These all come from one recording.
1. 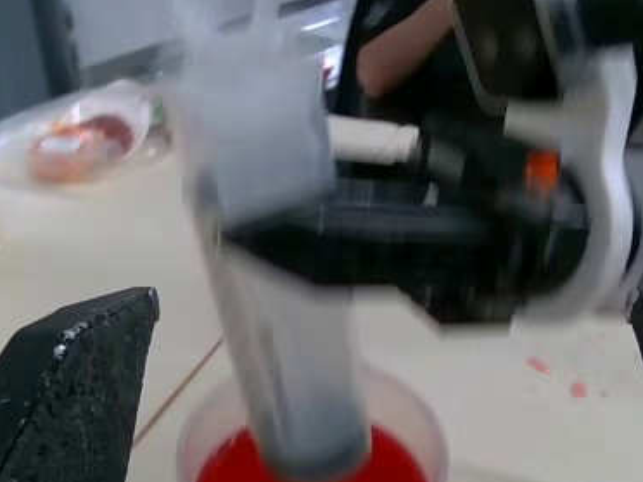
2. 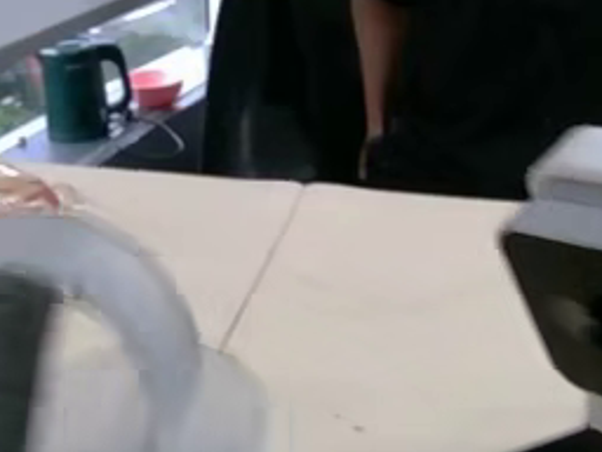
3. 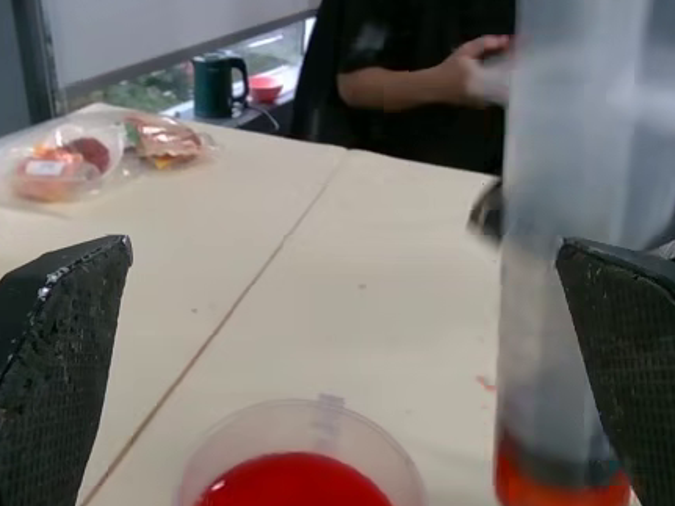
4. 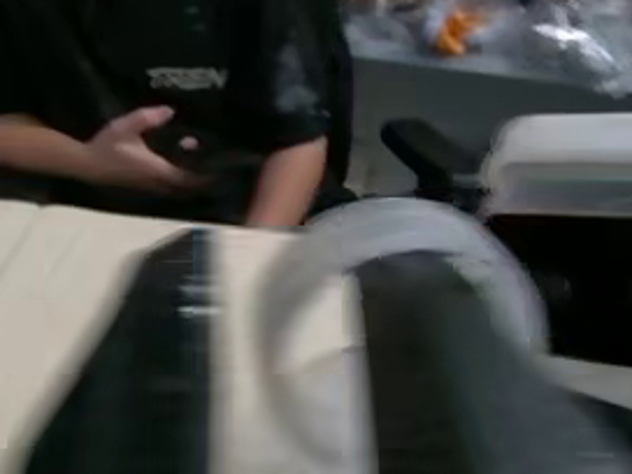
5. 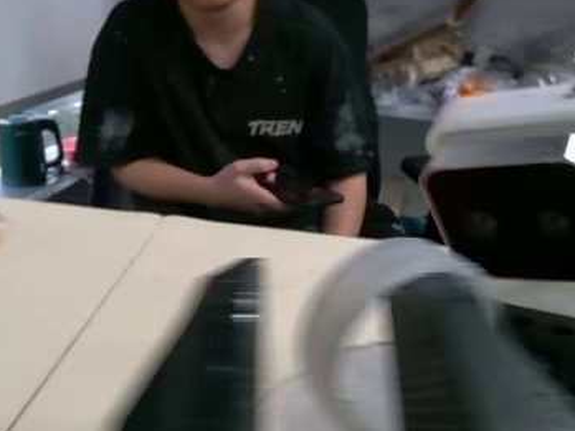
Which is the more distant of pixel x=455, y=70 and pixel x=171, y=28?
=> In this photo, of pixel x=455, y=70 and pixel x=171, y=28, the more distant one is pixel x=455, y=70.
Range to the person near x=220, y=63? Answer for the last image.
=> The estimated depth of the person near x=220, y=63 from the camera is 96.9 centimetres.
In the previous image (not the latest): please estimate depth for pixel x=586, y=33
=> Pixel x=586, y=33 has a depth from the camera of 156.3 centimetres.
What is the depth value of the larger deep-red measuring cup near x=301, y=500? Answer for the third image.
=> Looking through the camera, the larger deep-red measuring cup near x=301, y=500 is about 26.2 centimetres away.
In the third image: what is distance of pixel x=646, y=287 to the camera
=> From where the picture was taken, pixel x=646, y=287 is about 8.2 centimetres away.
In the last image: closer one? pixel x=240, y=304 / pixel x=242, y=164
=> Between pixel x=240, y=304 and pixel x=242, y=164, the one more in the foreground is pixel x=240, y=304.
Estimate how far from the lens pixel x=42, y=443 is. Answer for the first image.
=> The photo places pixel x=42, y=443 at a depth of 6.6 centimetres.
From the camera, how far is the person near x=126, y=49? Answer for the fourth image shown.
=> Seen from the camera, the person near x=126, y=49 lies at a depth of 93.7 centimetres.
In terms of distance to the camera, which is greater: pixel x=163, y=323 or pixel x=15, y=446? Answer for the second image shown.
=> Looking at pixel x=163, y=323 and pixel x=15, y=446, the one further back is pixel x=163, y=323.
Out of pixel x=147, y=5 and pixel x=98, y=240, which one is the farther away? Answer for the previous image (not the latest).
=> Between pixel x=147, y=5 and pixel x=98, y=240, the more distant from the lens is pixel x=147, y=5.
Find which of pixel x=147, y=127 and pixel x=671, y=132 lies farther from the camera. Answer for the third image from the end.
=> Given pixel x=147, y=127 and pixel x=671, y=132, the farther one from the lens is pixel x=147, y=127.
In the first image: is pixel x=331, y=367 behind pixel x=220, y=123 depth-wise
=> yep
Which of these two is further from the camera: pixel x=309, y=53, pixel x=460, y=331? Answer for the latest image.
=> Between pixel x=309, y=53 and pixel x=460, y=331, the object deeper in the scene is pixel x=309, y=53.
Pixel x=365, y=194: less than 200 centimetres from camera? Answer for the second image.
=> yep
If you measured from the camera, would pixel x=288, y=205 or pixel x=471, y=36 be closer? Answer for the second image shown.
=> Of pixel x=288, y=205 and pixel x=471, y=36, the lower depth value goes to pixel x=288, y=205.
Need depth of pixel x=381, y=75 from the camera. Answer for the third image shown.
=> The estimated depth of pixel x=381, y=75 from the camera is 96.4 centimetres.
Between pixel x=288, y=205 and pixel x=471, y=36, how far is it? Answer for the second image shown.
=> Pixel x=471, y=36 and pixel x=288, y=205 sit about 36.2 centimetres from each other.
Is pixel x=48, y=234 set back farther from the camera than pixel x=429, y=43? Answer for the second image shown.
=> nope
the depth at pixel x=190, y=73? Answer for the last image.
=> The estimated depth of pixel x=190, y=73 from the camera is 97.2 centimetres.
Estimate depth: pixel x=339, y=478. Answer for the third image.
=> The z-distance from the camera to pixel x=339, y=478 is 26.7 centimetres.
